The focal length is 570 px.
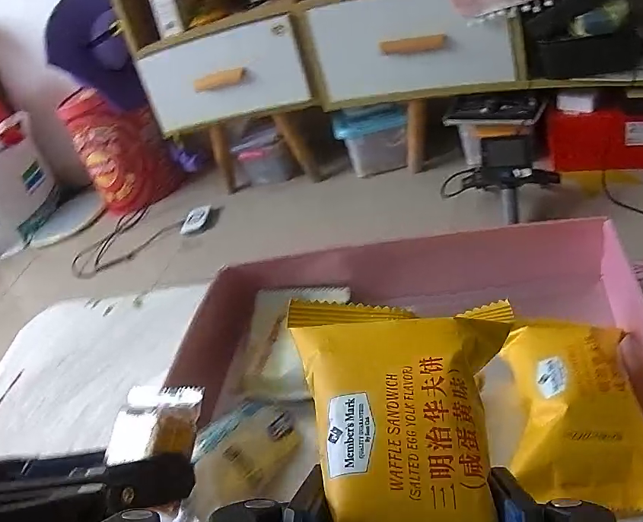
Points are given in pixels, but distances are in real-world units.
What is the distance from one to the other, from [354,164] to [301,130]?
0.14 meters

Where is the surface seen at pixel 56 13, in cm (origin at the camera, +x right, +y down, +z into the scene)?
(-63.2, -59.0, 112.7)

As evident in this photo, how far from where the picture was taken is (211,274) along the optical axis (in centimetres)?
108.4

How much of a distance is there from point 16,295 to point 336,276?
4.222 ft

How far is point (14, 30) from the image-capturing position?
145.5 centimetres

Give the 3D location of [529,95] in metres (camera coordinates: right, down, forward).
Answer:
(0.379, -0.325, 0.990)

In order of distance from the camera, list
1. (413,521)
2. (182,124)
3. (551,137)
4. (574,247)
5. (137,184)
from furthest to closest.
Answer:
(137,184) > (182,124) > (551,137) > (574,247) > (413,521)

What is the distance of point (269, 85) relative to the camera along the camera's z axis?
1090 millimetres

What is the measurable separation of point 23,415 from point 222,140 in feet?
3.12

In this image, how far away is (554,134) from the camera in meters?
0.98

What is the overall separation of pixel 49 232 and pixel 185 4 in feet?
2.65

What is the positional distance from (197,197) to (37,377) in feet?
3.24

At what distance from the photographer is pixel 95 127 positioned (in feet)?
4.32

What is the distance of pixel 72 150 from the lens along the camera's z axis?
5.379ft

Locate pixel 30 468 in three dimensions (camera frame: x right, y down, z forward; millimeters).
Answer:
(-124, 79, 200)

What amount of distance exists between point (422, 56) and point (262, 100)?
1.089ft

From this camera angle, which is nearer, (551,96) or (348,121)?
(551,96)

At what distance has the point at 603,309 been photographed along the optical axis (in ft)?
0.97

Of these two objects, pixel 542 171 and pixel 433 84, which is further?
pixel 433 84

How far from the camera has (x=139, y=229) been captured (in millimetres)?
1353

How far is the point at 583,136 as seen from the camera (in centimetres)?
96.3

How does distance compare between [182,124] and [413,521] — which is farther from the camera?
[182,124]

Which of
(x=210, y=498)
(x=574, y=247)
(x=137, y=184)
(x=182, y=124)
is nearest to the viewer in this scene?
(x=210, y=498)
